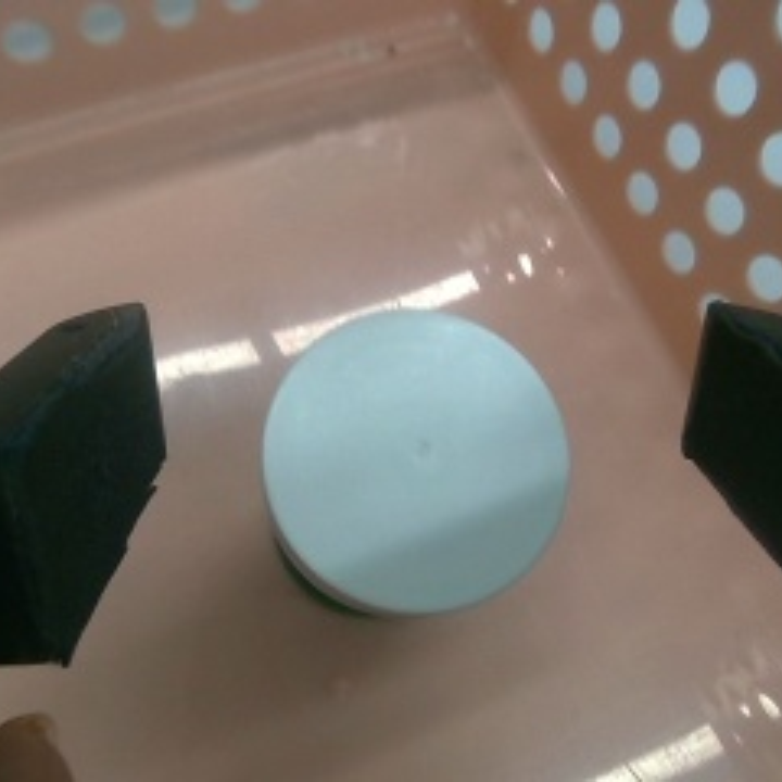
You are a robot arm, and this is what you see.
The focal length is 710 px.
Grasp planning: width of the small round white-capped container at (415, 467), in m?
0.039 metres
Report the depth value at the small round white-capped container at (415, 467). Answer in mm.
90 millimetres
